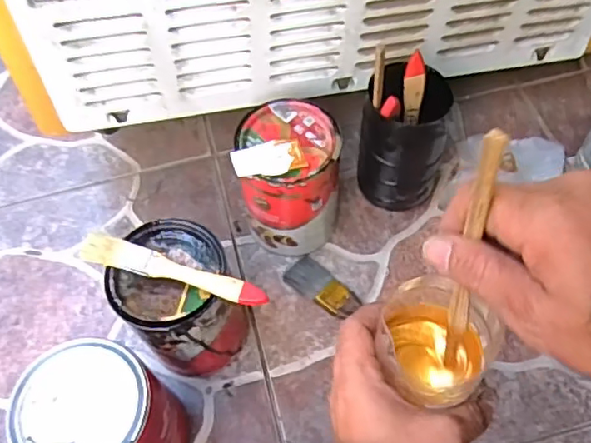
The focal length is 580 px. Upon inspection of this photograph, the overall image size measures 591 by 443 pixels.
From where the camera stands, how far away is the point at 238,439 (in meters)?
0.536

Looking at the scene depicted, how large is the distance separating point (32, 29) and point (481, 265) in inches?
16.58

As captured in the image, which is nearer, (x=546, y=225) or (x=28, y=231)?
(x=546, y=225)

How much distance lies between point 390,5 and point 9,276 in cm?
49.6

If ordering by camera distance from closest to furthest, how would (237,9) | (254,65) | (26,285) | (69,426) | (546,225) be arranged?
(546,225) < (69,426) < (237,9) < (254,65) < (26,285)

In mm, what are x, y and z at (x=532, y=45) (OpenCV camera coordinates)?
(263, -196, 644)

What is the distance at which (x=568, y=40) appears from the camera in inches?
25.49

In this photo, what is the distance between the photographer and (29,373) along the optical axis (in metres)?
0.453

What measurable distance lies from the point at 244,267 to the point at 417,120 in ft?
0.780

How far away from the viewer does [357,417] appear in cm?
32.5

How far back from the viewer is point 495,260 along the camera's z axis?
238mm

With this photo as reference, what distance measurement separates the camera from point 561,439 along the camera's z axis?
0.531 meters

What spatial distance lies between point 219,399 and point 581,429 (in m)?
0.336

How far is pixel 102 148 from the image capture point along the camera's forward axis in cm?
73.1

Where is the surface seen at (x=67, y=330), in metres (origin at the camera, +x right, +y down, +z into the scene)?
(-0.237, 0.113, 0.606)

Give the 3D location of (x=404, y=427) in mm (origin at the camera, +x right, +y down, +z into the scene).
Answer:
(59, 111, 315)

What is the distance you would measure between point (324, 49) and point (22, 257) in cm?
40.4

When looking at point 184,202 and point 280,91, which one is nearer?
point 280,91

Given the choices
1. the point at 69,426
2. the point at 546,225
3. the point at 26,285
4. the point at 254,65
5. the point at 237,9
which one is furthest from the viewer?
the point at 26,285

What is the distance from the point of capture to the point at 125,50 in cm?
52.6

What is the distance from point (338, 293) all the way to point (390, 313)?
9.11 inches

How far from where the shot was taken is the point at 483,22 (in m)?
0.599

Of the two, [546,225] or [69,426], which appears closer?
[546,225]
